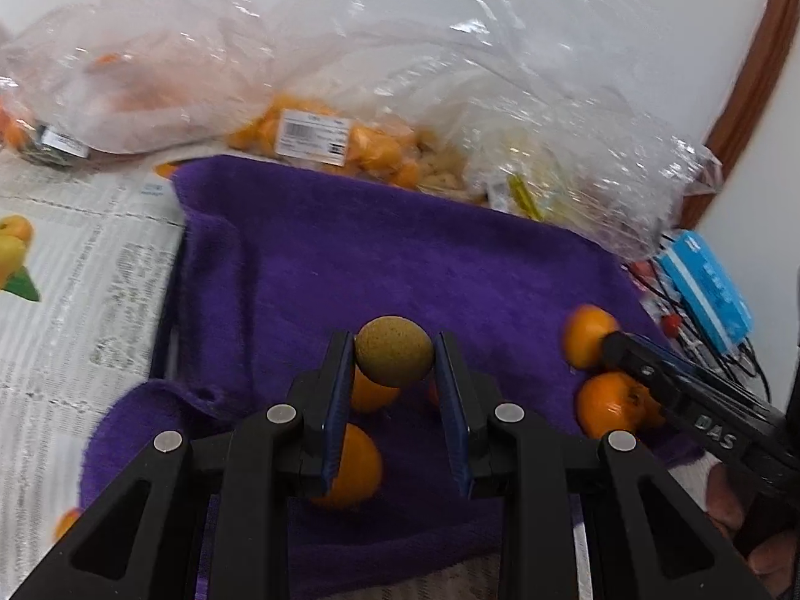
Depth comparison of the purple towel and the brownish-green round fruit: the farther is the purple towel.
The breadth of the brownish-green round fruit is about 25 mm.
